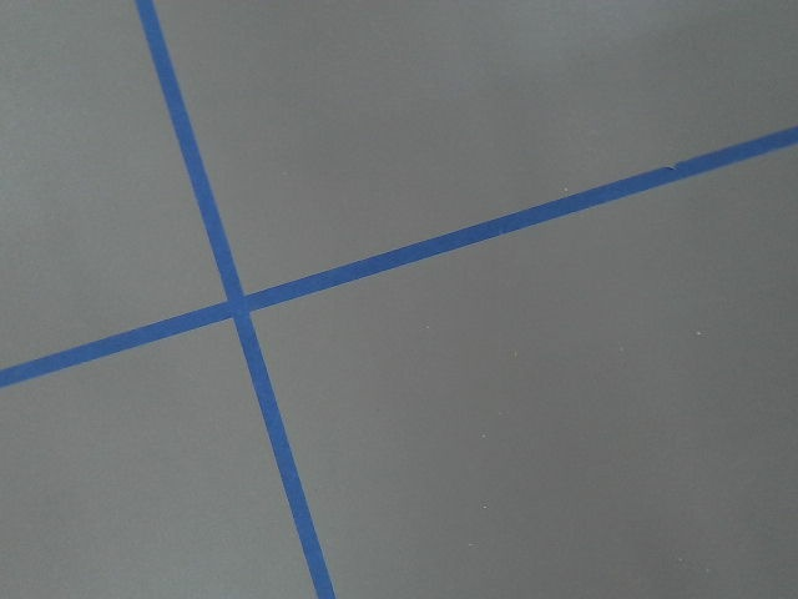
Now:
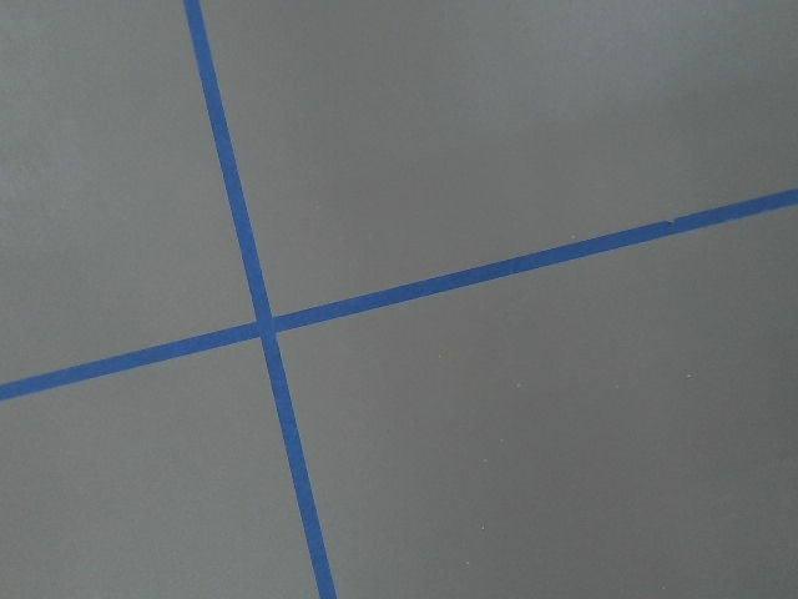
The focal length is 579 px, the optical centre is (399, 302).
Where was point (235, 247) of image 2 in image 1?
[198, 222]
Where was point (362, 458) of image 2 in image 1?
[350, 441]
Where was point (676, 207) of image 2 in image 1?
[677, 151]
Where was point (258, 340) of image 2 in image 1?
[231, 320]
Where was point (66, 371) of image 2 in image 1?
[26, 366]
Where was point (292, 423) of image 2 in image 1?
[273, 408]
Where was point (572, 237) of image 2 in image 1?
[566, 190]
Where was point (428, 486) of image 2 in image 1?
[423, 466]
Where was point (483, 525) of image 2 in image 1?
[483, 504]
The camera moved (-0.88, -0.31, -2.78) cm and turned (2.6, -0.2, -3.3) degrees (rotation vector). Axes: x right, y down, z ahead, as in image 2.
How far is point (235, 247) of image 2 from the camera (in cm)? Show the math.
In image 1: (198, 222)
Lens distortion: small
Without the rotation = (198, 222) rotated by (-2.6, 0.2, 3.3) degrees = (206, 237)
Parallax in x = 206 - 235 = -29 px
Pixels from centre = 206 - 399 = -193 px
Depth = (focal length · move right - pixels from centre · move ahead) / parallax = (579 · (-0.88) - (-193) · (-2.78)) / (-29) = (-509.52 - 536.54) / (-29) = -1046.06 / (-29) = 36.1 cm
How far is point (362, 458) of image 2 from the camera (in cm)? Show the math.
In image 1: (350, 441)
Lens distortion: small
Without the rotation = (350, 441) rotated by (-2.6, 0.2, 3.3) degrees = (343, 466)
Parallax in x = 343 - 362 = -19 px
Pixels from centre = 343 - 399 = -56 px
Depth = (focal length · move right - pixels from centre · move ahead) / parallax = (579 · (-0.88) - (-56) · (-2.78)) / (-19) = (-509.52 - 155.68) / (-19) = -665.2 / (-19) = 35.0 cm
